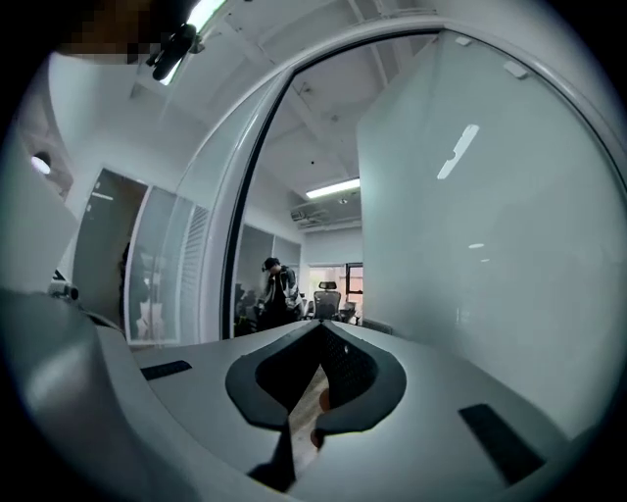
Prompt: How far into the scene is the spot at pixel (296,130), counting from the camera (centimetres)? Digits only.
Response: 204.7

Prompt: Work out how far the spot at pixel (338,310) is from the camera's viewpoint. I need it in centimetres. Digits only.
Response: 267.1

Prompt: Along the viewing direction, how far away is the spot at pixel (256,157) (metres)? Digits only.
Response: 0.365

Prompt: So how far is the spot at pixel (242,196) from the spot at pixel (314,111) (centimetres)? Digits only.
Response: 224.0

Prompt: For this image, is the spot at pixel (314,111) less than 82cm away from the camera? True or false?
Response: false

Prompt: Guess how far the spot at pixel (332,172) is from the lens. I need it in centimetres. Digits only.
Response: 287.9

